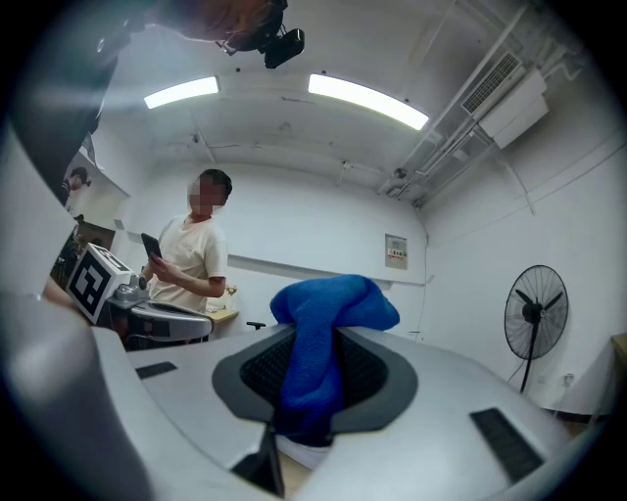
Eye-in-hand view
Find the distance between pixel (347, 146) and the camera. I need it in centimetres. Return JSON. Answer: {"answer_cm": 197}
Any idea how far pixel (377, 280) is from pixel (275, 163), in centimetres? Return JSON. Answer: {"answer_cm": 253}
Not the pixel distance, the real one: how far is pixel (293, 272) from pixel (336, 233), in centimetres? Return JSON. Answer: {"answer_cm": 85}
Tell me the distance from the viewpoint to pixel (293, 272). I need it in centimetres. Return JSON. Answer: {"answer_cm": 203}
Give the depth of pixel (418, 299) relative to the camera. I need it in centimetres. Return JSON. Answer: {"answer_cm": 209}
